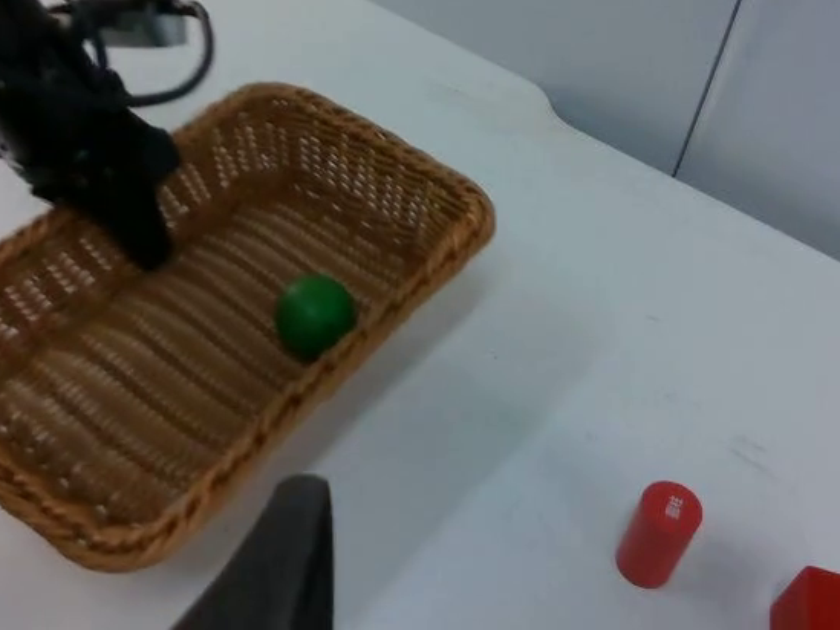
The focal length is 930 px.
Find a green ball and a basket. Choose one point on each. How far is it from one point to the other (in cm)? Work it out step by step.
Green ball: at (315, 315), depth: about 53.0 cm
Basket: at (104, 393), depth: about 53.8 cm
Gap across the image: about 13.0 cm
Depth gap = 53.8 - 53.0 = 0.8 cm
Distance = sqrt(gap across the image^2 + depth gap^2) = sqrt(13.0^2 + 0.8^2) = 13.0 cm
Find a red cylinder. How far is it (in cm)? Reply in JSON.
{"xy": [666, 522], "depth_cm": 44.8}
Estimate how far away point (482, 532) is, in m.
0.504
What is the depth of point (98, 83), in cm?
48.2
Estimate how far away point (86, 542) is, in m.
0.404
